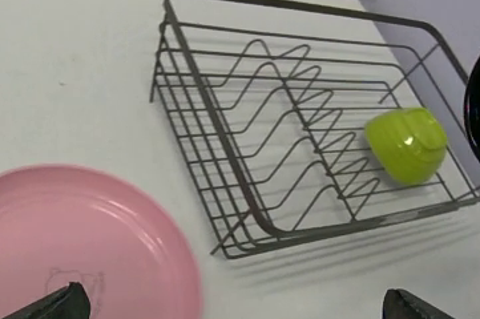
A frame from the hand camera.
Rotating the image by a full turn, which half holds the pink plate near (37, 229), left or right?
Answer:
left
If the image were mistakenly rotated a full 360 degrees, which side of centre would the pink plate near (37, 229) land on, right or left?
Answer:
left
